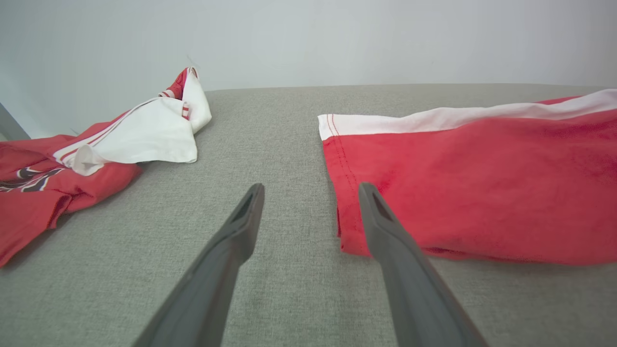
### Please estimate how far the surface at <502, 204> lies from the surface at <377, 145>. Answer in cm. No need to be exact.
11cm

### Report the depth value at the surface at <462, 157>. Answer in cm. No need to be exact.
20cm

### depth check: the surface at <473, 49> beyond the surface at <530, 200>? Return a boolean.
True

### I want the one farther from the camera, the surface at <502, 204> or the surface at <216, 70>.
The surface at <216, 70>

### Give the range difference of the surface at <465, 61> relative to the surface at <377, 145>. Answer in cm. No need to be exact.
31cm

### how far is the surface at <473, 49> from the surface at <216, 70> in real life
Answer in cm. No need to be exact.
61cm

